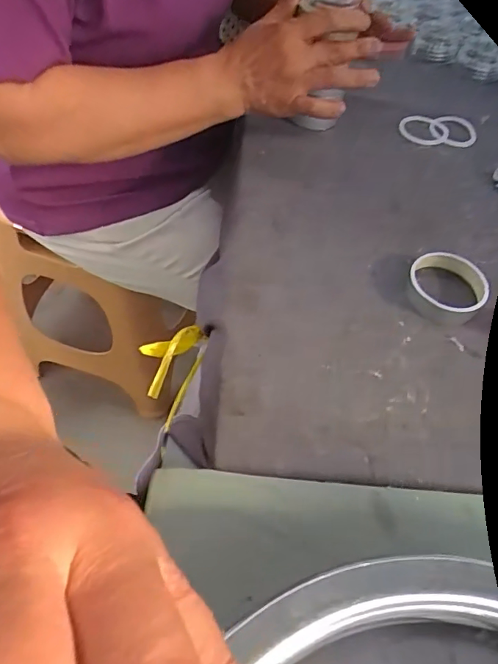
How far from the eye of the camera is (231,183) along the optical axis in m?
0.481

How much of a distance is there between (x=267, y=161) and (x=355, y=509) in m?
0.340

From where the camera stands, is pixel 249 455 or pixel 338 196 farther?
pixel 338 196

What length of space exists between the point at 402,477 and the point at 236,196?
287 mm

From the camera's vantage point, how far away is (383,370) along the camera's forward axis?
36.4 cm

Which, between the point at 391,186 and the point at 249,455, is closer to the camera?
the point at 249,455

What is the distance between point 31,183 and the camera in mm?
588

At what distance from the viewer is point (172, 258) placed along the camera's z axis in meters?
0.616

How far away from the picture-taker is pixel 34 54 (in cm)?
41.7

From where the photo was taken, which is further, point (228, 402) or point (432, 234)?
point (432, 234)

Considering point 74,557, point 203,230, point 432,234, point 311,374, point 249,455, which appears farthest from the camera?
point 203,230

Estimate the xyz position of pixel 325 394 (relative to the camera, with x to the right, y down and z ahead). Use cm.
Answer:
(5.5, 4.4, 35.1)

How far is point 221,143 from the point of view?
60.4 cm

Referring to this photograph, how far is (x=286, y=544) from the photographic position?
0.302 meters

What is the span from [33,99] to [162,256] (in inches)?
9.15

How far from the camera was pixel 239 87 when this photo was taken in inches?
17.84

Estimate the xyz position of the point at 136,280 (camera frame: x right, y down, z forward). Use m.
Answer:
(-0.152, -0.070, 0.666)

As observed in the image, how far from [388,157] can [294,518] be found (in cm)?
37.5

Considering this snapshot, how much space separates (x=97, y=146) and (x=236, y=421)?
0.303m

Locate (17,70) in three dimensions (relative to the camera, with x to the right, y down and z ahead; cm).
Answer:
(-19.4, -21.9, 41.2)

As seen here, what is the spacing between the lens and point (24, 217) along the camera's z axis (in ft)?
2.102

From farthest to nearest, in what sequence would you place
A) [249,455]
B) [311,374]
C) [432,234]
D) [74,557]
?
[432,234] > [311,374] > [249,455] > [74,557]

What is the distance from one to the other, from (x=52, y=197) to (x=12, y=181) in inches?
1.91
